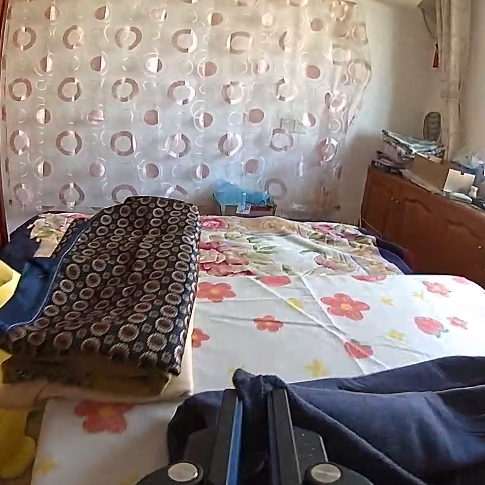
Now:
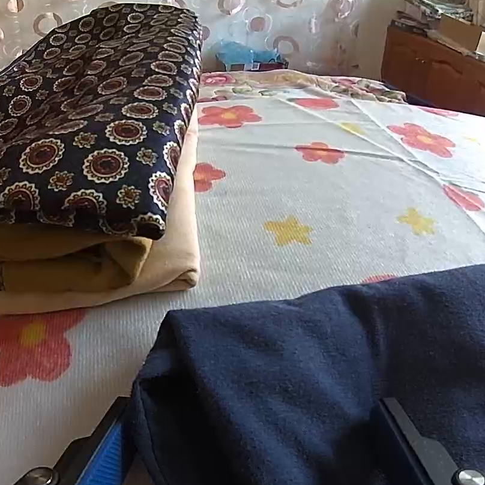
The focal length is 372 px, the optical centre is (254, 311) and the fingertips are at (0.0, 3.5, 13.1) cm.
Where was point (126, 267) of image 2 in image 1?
[158, 387]
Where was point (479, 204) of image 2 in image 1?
[368, 353]
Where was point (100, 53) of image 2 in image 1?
[140, 253]
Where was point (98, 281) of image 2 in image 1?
[142, 391]
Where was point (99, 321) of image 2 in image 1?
[142, 410]
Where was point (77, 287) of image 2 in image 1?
[131, 392]
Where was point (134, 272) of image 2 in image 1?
[161, 389]
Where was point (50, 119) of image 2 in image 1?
[119, 302]
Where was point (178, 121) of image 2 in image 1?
[186, 317]
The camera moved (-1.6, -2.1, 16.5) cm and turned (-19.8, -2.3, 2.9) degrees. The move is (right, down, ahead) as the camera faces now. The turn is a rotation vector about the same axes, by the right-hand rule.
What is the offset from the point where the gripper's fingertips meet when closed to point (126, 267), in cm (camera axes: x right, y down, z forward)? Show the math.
Same point in image 1: (158, 387)
Lens distortion: small
Corrected for the turn = (158, 387) rotated by (19.8, 2.3, -2.9) degrees = (176, 261)
Parallax in x = 176 − 126 = 50 px
Pixels from centre = 176 − 254 = -78 px
Depth = (focal length × move right − pixels from centre × move ahead) / parallax = (372 × (-1.6) − (-78) × 16.5) / 50 = (-595.2 − (-1287)) / 50 = 691.8 / 50 = 13.8 cm
Right of the camera ≈ -5.0 cm
Down from the camera ≈ -1.7 cm
Offset = (right, down, depth) − fingertips = (-5.0, -1.7, 13.8) − (0.0, 3.5, 13.1) = (-5.0, -5.2, 0.7) cm
Between the fingers? no
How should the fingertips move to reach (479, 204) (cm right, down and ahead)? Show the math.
Same point in image 1: (368, 353)
Lens distortion: too large to triangulate
Estimated depth ≈ 21.6 cm
Right of the camera ≈ 15.7 cm
Down from the camera ≈ -7.4 cm
Offset = (right, down, depth) − fingertips = (15.7, -7.4, 21.6) − (0.0, 3.5, 13.1) = (15.7, -10.9, 8.5) cm
Between the fingers? no
